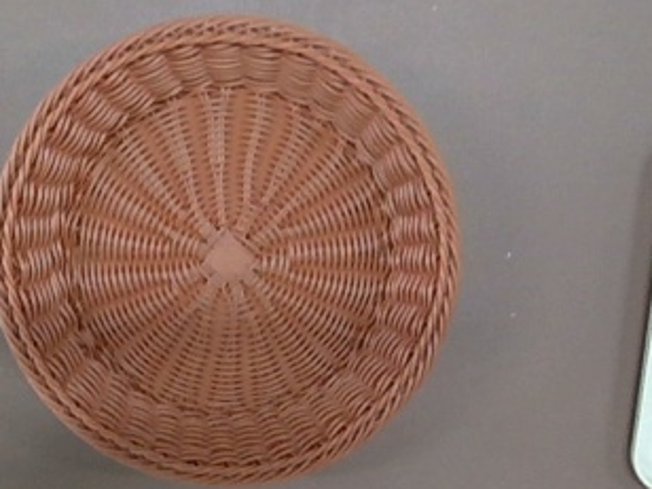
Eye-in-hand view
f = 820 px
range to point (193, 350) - 55.8 centimetres.
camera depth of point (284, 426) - 55.1 centimetres.
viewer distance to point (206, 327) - 55.9 centimetres.
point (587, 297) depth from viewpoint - 60.3 centimetres.
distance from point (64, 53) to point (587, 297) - 39.7 centimetres.
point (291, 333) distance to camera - 56.5 centimetres.
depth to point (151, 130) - 54.1 centimetres.
